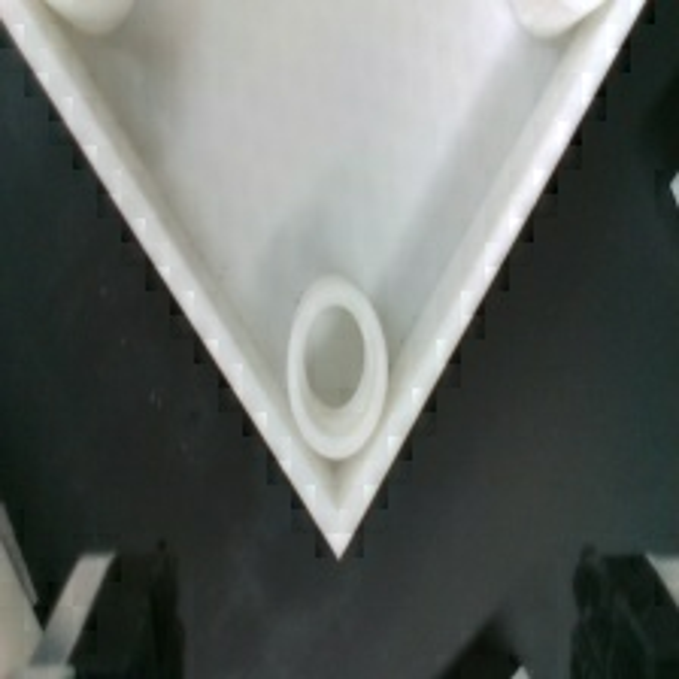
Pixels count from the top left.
### How far does the round corner socket @ (334, 359) sit from the surface at (544, 638)? Round it.
4 in

### How much distance separates the camera from the surface at (544, 638)? Round it.
8 in

### If I drew a straight line from the surface at (174, 262) to the surface at (43, 240), how long would it be? Round it.
2 in

### How far does the camera sit from the round corner socket @ (334, 359)? Round it.
7 in

### How far away from the viewer does the surface at (43, 240) sit? Round it.
7 in

### What distance separates the surface at (628, 147) from the camera? Round it.
7 in

### Which is closer to the camera if you compare the surface at (456, 92) and the surface at (213, 331)?
the surface at (213, 331)

### Which sits closer to the camera, the surface at (495, 644) or the surface at (174, 262), in this frame?
the surface at (174, 262)

